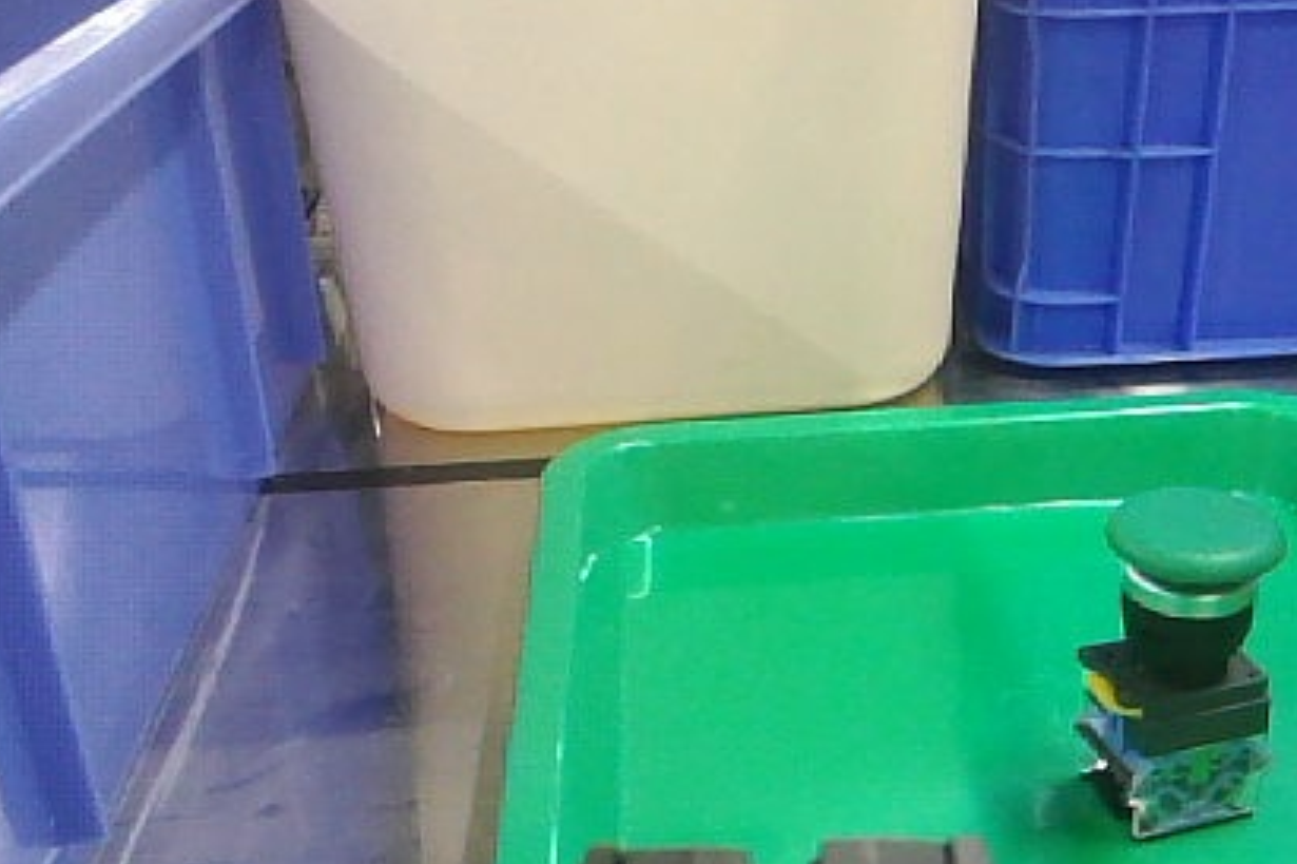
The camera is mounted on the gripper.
Input: The green button at pixel (1184, 536) — depth (inches)? Just the number.
Output: 13
